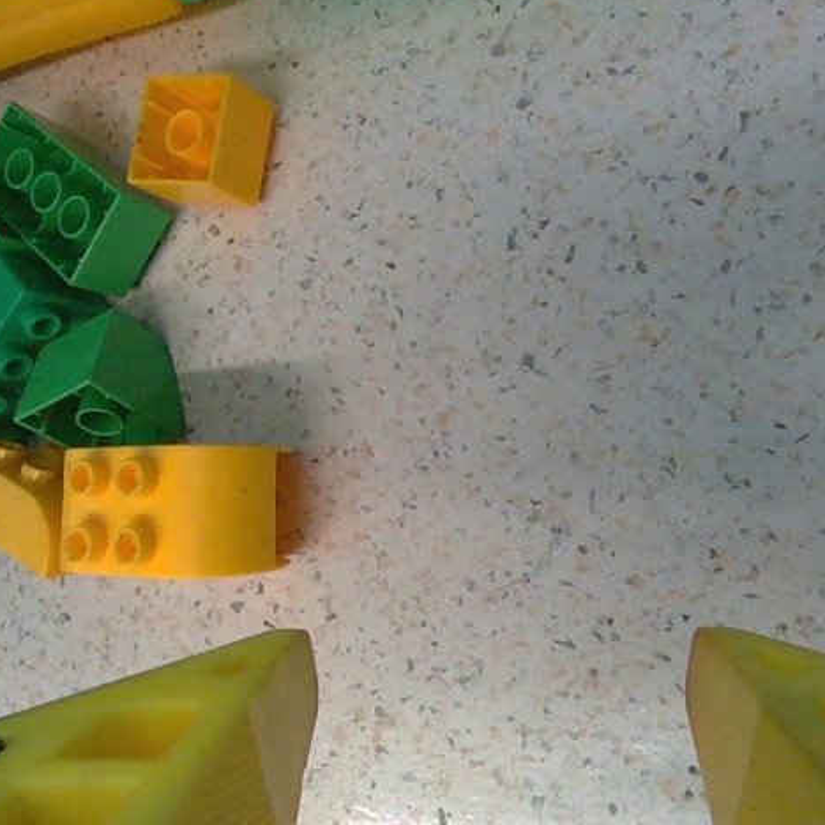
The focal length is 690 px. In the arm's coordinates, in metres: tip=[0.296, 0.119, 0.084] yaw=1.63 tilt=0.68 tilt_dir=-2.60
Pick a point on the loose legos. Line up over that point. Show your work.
Loose legos: pixel (90, 375)
Spot straight below the gripper: (611, 594)
Offset right in the image ≈ -0.132 m
Offset up in the image ≈ 0.057 m
Image right, in the arm's axes = (cos(yaw), sin(yaw)) = (cos(1.63), sin(1.63)) = (-0.059, 0.998)
Image up, in the arm's axes = (-sin(yaw), cos(yaw)) = (-0.998, -0.059)
Move = offset right · image right + offset up · image up = -0.132 · (-0.059, 0.998) + 0.057 · (-0.998, -0.059) = (-0.049, -0.135) m
New position = tip + move = (0.296, 0.119) + (-0.049, -0.135) = (0.247, -0.016) m
Length of the move = √((-0.049)² + (-0.135)²) = 0.144 m
Lined up to begin with (within 0.02 m)? 0.144 ≥ 0.02, so no
